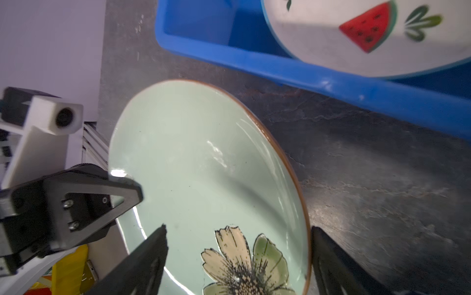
Prompt: Comparing the plastic bin at pixel 305,79 with the flower at pixel 248,275, which one lies farther from the fingertips of the gripper?
Response: plastic bin

Prompt: Which horizontal direction in the frame leads the flower at pixel 248,275 to the white watermelon plate at pixel 331,38?
Response: right

Prompt: Vertical direction only, in the image: which way is the white watermelon plate at pixel 331,38 from the flower at pixel 248,275, up or down?
Response: up

Prompt: Hey, if I nudge the gripper 50mm forward, are the fingertips going to end up short of the white watermelon plate at pixel 331,38?
Response: Yes

